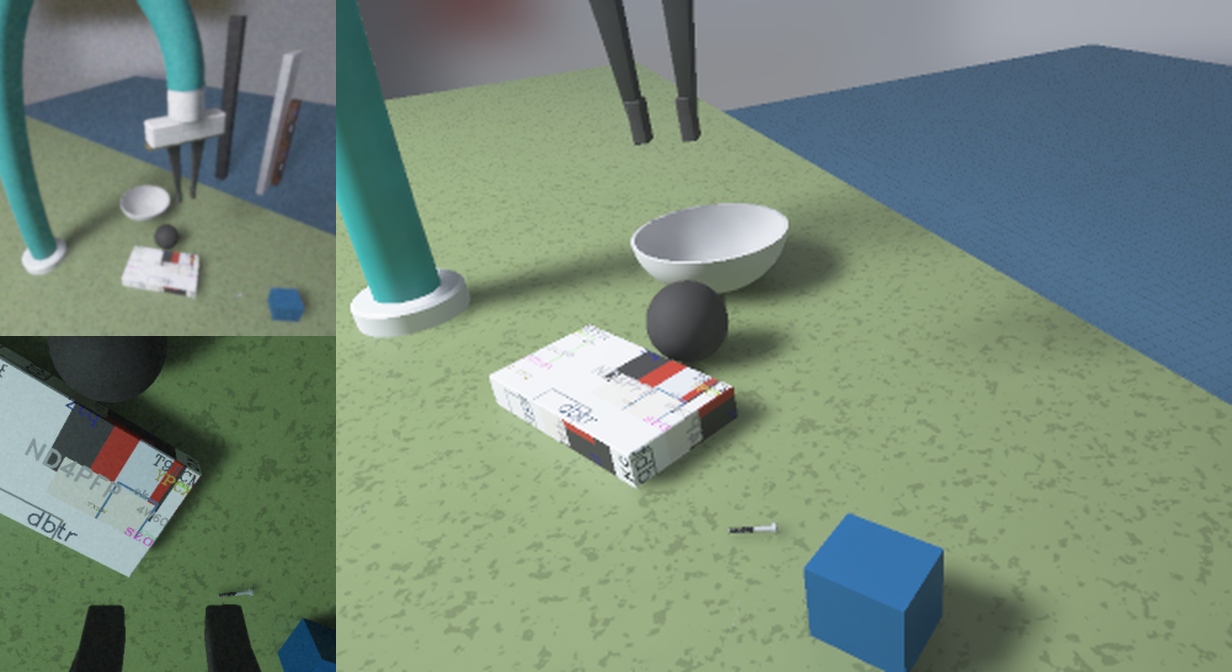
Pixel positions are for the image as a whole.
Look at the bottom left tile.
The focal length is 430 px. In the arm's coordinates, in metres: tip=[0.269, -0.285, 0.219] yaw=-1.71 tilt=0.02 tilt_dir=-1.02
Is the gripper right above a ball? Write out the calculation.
Ball: pixel (107, 340)
Going straight down, the gripper lands at: (159, 426)
Gap right in the picture ≈ -0.022 m
Gap up in the picture ≈ 0.054 m
Picture right, in the arm's axes = (cos(yaw), sin(yaw)) = (cos(-1.71), sin(-1.71)) = (-0.139, -0.990)
Picture up, in the arm's axes = (-sin(yaw), cos(yaw)) = (0.990, -0.139)
Move = gap right · picture right + gap up · picture up = -0.022 · (-0.139, -0.990) + 0.054 · (0.990, -0.139) = (0.057, 0.014) m
Target = tip + move = (0.269, -0.285) + (0.057, 0.014) = (0.326, -0.271) m
Distance to move = √(0.057² + 0.014²) = 0.059 m
Lined up (within 0.02 m)? 0.059 ≥ 0.02, so no
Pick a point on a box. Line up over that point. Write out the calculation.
Box: pixel (47, 454)
Going straight down, the gripper lands at: (159, 426)
Gap right in the picture ≈ -0.061 m
Gap up in the picture ≈ -0.009 m
Picture right, in the arm's axes = (cos(yaw), sin(yaw)) = (cos(-1.71), sin(-1.71)) = (-0.139, -0.990)
Picture up, in the arm's axes = (-sin(yaw), cos(yaw)) = (0.990, -0.139)
Move = gap right · picture right + gap up · picture up = -0.061 · (-0.139, -0.990) + (-0.009) · (0.990, -0.139) = (0.000, 0.062) m
Target = tip + move = (0.269, -0.285) + (0.000, 0.062) = (0.269, -0.223) m
Distance to move = √(0.000² + 0.062²) = 0.062 m
Lined up already (within 0.02 m)? 0.062 ≥ 0.02, so no
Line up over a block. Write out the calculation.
Block: pixel (325, 667)
Going straight down, the gripper lands at: (159, 426)
Gap right in the picture ≈ 0.107 m
Gap up in the picture ≈ -0.152 m
Picture right, in the arm's axes = (cos(yaw), sin(yaw)) = (cos(-1.71), sin(-1.71)) = (-0.139, -0.990)
Picture up, in the arm's axes = (-sin(yaw), cos(yaw)) = (0.990, -0.139)
Move = gap right · picture right + gap up · picture up = 0.107 · (-0.139, -0.990) + (-0.152) · (0.990, -0.139) = (-0.165, -0.085) m
Target = tip + move = (0.269, -0.285) + (-0.165, -0.085) = (0.104, -0.370) m
Distance to move = √((-0.165)² + (-0.085)²) = 0.186 m
Lined up already (within 0.02 m)? 0.186 ≥ 0.02, so no
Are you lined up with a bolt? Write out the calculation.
Bolt: pixel (238, 593)
Going straight down, the gripper lands at: (159, 426)
Gap right in the picture ≈ 0.054 m
Gap up in the picture ≈ -0.119 m
Picture right, in the arm's axes = (cos(yaw), sin(yaw)) = (cos(-1.71), sin(-1.71)) = (-0.139, -0.990)
Picture up, in the arm's axes = (-sin(yaw), cos(yaw)) = (0.990, -0.139)
Move = gap right · picture right + gap up · picture up = 0.054 · (-0.139, -0.990) + (-0.119) · (0.990, -0.139) = (-0.125, -0.037) m
Target = tip + move = (0.269, -0.285) + (-0.125, -0.037) = (0.144, -0.322) m
Distance to move = √((-0.125)² + (-0.037)²) = 0.130 m
Lined up (within 0.02 m)? 0.130 ≥ 0.02, so no
